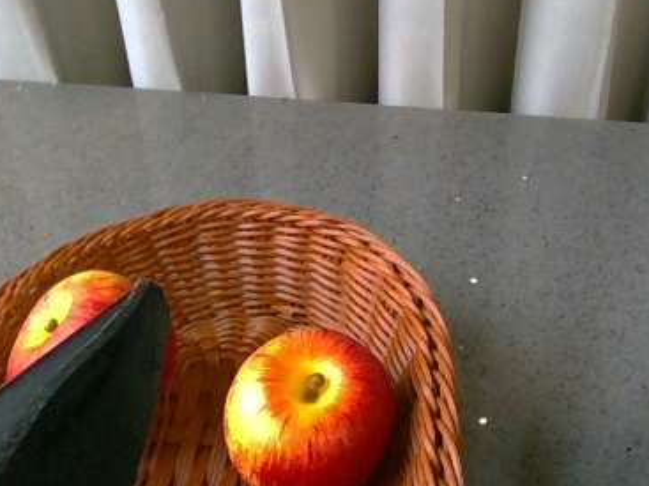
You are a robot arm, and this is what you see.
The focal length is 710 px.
Tell me the sideways offset of the apple basket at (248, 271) relative to the end effector. (Unit: centimeters) A rough figure will do.
left by 9
By how much should the gripper move forward to bring its tips level with the apple basket? (Unit: centimeters) A rough figure will do. Just the number.
25
